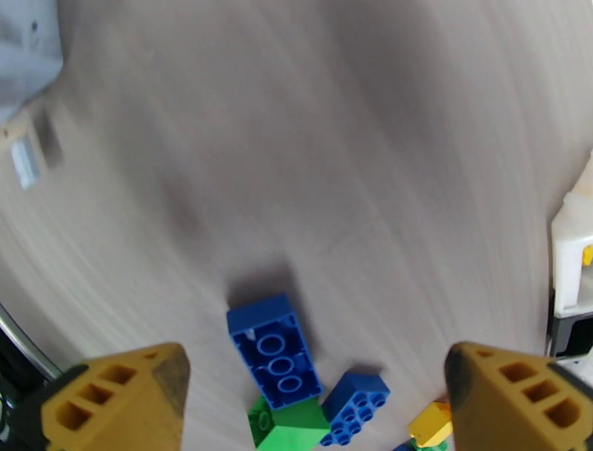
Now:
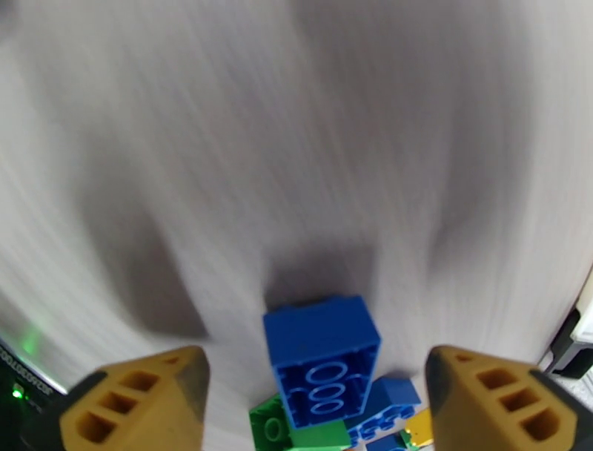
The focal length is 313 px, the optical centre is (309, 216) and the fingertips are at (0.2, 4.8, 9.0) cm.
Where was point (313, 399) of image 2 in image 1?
[274, 374]
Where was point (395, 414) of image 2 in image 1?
[363, 400]
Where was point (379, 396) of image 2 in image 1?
[346, 386]
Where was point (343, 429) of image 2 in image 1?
[318, 414]
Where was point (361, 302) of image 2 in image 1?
[284, 297]
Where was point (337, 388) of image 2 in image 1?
[287, 361]
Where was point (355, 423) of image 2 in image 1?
[335, 413]
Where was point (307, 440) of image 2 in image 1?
[286, 421]
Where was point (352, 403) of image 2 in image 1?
[310, 381]
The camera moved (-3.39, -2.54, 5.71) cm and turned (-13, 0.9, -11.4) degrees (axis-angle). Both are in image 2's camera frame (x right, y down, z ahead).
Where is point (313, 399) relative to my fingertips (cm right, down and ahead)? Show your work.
Match in image 1: (274, 374)
Lens distortion: small
Corrected for the turn = (274, 374) rotated by (13, -0.9, 11.4) degrees = (250, 284)
Shift in y = 284 - 399 = -115 px
Pixels from centre = 284 - 216 = 68 px
Depth = (focal length * move down - pixels from centre * move ahead) / shift = (313 * (-2.54) - 68 * 5.71) / (-115) = (-795.02 - 388.28) / (-115) = -1183.3 / (-115) = 10.3 cm
Right of the camera ≈ 0.1 cm
Down from the camera ≈ 7.0 cm
Offset = (right, down, depth) - fingertips = (0.1, 7.0, 10.3) - (0.2, 4.8, 9.0) = (-0.1, 2.2, 1.3) cm
Between the fingers? no
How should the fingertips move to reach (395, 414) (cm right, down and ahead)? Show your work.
Match in image 1: (363, 400)
Lens distortion: too large to triangulate
Depth ≈ 14.0 cm
Right of the camera ≈ 4.8 cm
Down from the camera ≈ 11.0 cm
Offset = (right, down, depth) - fingertips = (4.8, 11.0, 14.0) - (0.2, 4.8, 9.0) = (4.6, 6.2, 5.0) cm
Between the fingers? no
